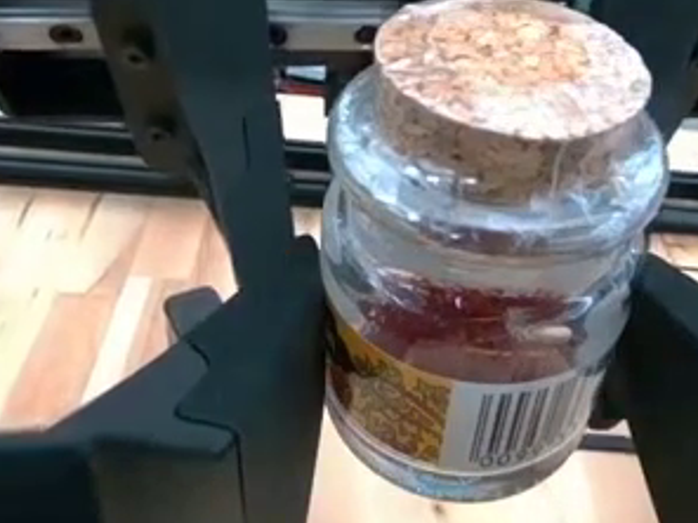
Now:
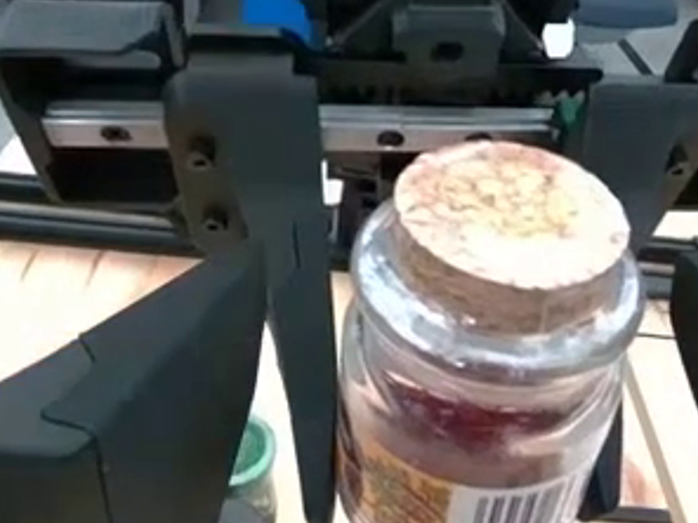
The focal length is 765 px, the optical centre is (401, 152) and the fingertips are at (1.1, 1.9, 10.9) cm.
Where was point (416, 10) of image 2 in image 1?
out of view
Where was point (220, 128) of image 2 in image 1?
[157, 17]
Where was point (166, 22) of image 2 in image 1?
out of view
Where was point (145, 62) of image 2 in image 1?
out of view
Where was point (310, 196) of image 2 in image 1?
[260, 93]
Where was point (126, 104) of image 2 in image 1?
[76, 1]
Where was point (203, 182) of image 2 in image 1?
[143, 82]
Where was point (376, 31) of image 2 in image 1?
out of view
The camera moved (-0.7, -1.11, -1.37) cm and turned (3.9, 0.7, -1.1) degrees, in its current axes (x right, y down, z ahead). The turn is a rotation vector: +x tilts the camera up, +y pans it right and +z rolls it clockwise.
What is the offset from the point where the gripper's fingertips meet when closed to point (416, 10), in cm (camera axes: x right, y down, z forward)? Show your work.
In image 1: out of view, so can't triangulate
Depth ≈ 16.0 cm
Right of the camera = (x - centre x) * depth / focal length = (416 - 401) * 16.0 / 765 = 0.3 cm
Down from the camera = (y - centre y) * depth / focal length = (10 - 152) * 16.0 / 765 = -3.0 cm
Offset = (right, down, depth) - fingertips = (0.3, -3.0, 16.0) - (1.1, 1.9, 10.9) = (-0.8, -4.9, 5.1) cm
Is that point where the fingertips would close? no
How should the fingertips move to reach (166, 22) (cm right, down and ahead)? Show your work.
In image 1: out of view, so can't triangulate
Depth ≈ 15.3 cm
Right of the camera = (x - centre x) * depth / focal length = (166 - 401) * 15.3 / 765 = -4.7 cm
Down from the camera = (y - centre y) * depth / focal length = (22 - 152) * 15.3 / 765 = -2.6 cm
Offset = (right, down, depth) - fingertips = (-4.7, -2.6, 15.3) - (1.1, 1.9, 10.9) = (-5.8, -4.5, 4.4) cm
Is that point where the fingertips would close? no
